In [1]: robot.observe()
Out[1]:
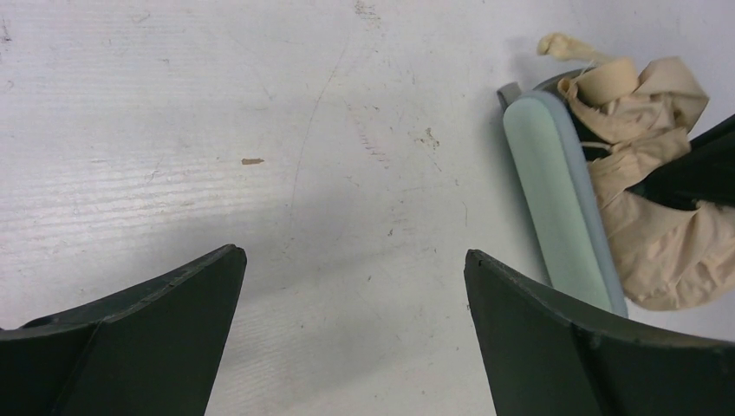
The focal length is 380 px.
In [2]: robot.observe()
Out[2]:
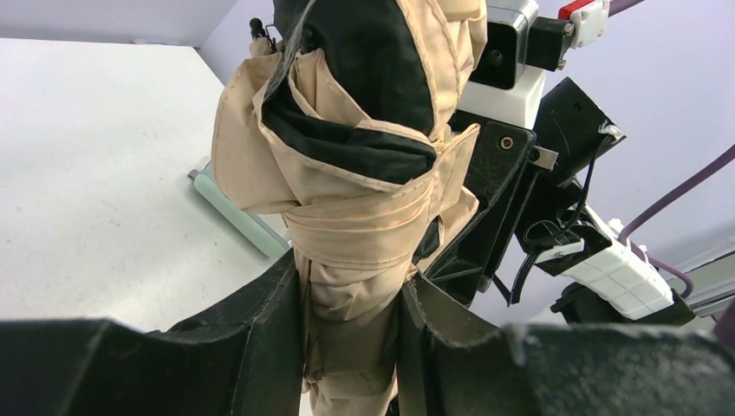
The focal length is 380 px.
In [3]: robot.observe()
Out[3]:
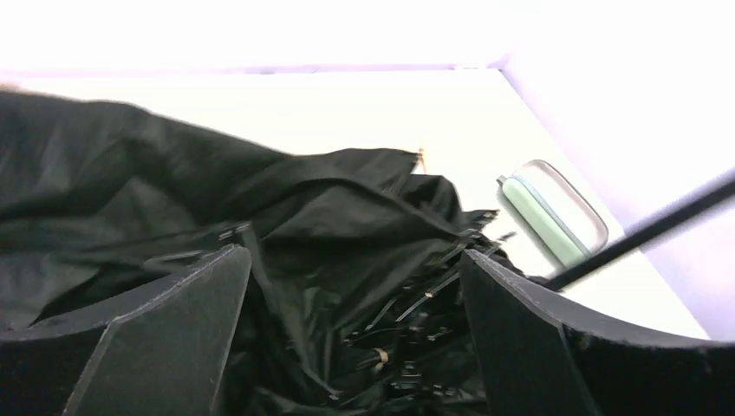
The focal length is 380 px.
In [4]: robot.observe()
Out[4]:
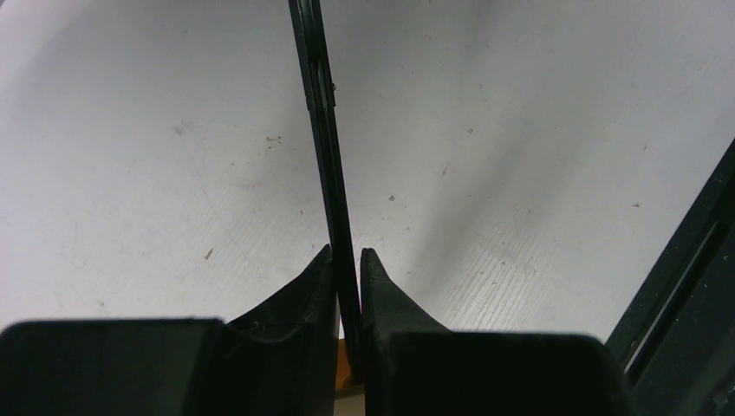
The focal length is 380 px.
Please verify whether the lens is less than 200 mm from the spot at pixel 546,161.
no
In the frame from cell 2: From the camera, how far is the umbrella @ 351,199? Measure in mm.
86 mm
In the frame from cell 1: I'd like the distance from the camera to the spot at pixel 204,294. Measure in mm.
114 mm
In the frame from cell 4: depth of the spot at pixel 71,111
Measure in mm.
391 mm
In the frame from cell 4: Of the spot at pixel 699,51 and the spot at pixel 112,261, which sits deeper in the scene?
the spot at pixel 112,261
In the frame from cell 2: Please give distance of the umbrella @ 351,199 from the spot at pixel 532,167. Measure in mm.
150 mm
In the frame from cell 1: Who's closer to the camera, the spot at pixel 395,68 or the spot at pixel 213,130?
the spot at pixel 213,130
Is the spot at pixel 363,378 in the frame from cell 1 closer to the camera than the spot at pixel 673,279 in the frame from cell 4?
yes
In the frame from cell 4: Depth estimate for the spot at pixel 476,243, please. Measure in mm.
336 mm
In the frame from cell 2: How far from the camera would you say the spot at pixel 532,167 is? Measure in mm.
201 mm
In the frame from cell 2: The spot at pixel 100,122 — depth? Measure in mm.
512 mm
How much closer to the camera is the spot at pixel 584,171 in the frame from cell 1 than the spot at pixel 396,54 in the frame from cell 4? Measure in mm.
116 mm
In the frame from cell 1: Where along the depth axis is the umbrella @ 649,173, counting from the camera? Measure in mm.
241 mm
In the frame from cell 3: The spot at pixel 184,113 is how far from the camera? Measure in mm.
430 mm
